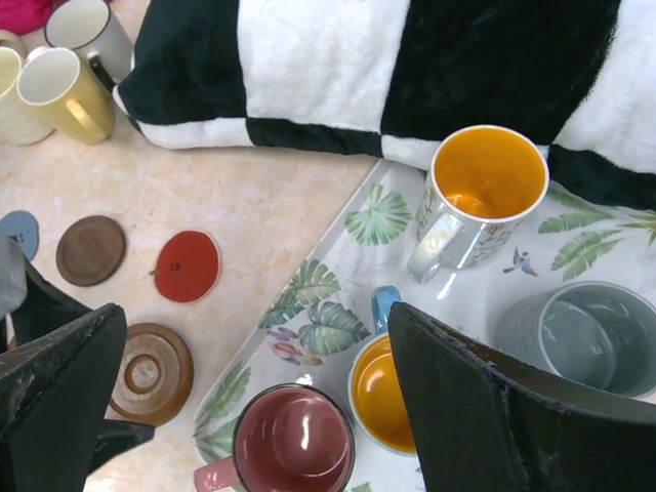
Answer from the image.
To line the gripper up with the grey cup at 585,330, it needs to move 0.29 meters to the right.
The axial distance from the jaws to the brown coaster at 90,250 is 0.26 meters.
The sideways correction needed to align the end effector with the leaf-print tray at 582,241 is 0.31 meters to the right.
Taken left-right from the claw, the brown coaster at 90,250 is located 0.21 meters to the left.
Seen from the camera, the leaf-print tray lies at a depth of 0.43 meters.
